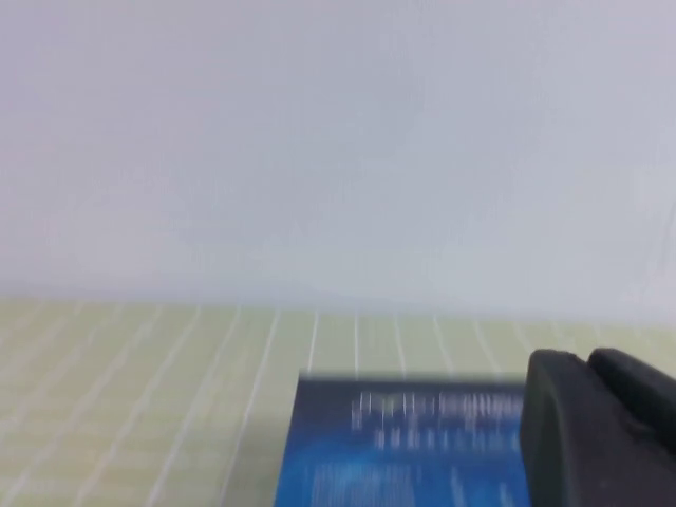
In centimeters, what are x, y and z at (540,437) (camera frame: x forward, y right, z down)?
(10.7, 3.5, 2.9)

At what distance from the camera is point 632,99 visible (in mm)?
679

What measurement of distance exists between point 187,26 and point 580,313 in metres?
0.56

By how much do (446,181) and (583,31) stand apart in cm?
20.2

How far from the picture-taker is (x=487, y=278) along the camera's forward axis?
0.77m

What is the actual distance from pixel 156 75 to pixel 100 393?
0.34m

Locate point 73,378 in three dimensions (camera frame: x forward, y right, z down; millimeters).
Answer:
(621, -248, 112)

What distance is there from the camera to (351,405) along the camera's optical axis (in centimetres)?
45.7

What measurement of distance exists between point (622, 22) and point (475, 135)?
17.8cm

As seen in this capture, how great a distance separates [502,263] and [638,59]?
25.8cm

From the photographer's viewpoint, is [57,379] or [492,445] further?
[57,379]

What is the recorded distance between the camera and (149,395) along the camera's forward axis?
0.59m

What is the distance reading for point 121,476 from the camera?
474mm

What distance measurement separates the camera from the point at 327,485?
1.220 feet

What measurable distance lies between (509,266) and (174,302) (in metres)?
0.41

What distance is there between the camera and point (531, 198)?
728 mm

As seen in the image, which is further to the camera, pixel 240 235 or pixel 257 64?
pixel 240 235

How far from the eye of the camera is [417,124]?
70.0 cm

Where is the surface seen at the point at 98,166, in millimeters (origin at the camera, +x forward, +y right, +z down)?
(741, -267, -111)

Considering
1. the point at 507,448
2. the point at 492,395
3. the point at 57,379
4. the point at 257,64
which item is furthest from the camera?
the point at 257,64

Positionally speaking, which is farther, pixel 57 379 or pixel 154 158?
pixel 154 158

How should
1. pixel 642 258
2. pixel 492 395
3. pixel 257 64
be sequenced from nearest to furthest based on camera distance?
1. pixel 492 395
2. pixel 257 64
3. pixel 642 258

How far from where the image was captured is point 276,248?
2.525ft
